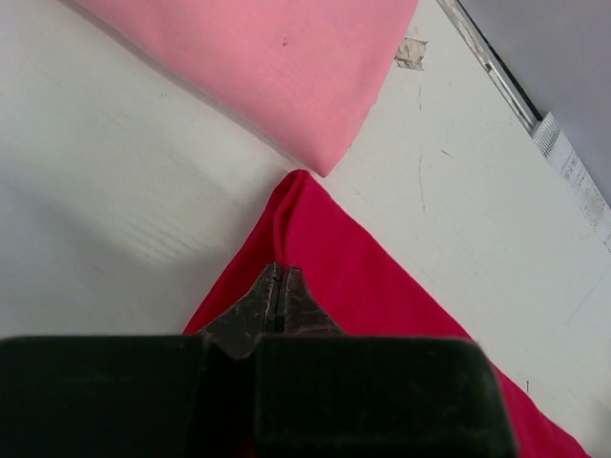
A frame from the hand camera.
In the comparison between the point at (493, 104) and the point at (301, 225), the closer to the camera is the point at (301, 225).
In the comparison between the point at (275, 299) and the point at (45, 247), the closer to the camera is the point at (275, 299).
In the comparison between the point at (198, 229) and the point at (361, 313), the closer to the camera is the point at (198, 229).
Measured point to point, the point at (275, 299) and the point at (198, 229) are 0.08 metres apart.
